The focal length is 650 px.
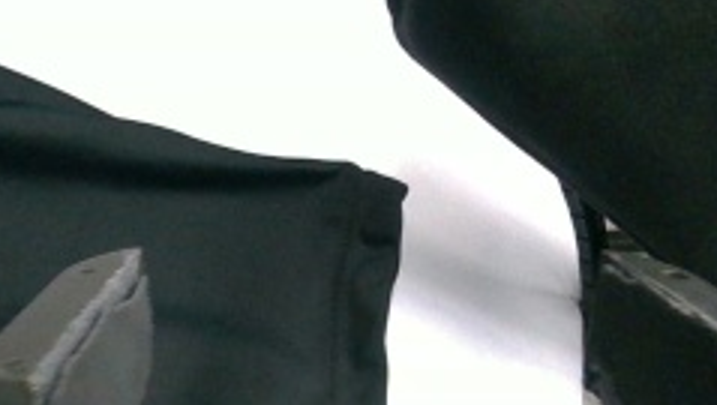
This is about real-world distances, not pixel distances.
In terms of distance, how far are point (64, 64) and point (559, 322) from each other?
20.3 centimetres

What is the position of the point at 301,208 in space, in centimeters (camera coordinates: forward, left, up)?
(22.4, 2.0, -0.2)

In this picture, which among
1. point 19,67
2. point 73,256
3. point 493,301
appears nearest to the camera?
point 73,256

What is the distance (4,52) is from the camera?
20.7cm

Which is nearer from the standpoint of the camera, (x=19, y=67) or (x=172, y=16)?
(x=19, y=67)

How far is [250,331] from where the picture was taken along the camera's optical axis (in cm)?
18.6

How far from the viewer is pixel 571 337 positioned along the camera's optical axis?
0.25 m

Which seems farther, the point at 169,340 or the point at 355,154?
the point at 355,154

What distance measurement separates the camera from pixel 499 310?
9.59 inches

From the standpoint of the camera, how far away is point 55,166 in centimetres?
18.3

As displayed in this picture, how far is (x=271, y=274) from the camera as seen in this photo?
0.662 feet

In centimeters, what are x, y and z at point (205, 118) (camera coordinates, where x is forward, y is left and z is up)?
(23.1, 5.5, 3.0)

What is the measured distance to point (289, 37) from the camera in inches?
11.02

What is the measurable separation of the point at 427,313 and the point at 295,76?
0.360 ft

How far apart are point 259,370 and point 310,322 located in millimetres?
25

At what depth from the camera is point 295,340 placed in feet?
0.63

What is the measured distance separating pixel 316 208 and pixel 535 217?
0.354 ft

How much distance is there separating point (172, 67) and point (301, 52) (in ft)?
0.20

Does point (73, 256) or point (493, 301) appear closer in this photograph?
point (73, 256)

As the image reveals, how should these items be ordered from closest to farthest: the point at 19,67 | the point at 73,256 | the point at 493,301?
the point at 73,256
the point at 19,67
the point at 493,301

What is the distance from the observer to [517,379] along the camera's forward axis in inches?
8.97

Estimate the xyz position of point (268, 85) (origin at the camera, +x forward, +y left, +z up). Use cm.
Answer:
(25.6, 3.6, 4.5)

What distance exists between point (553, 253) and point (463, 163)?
0.174 feet
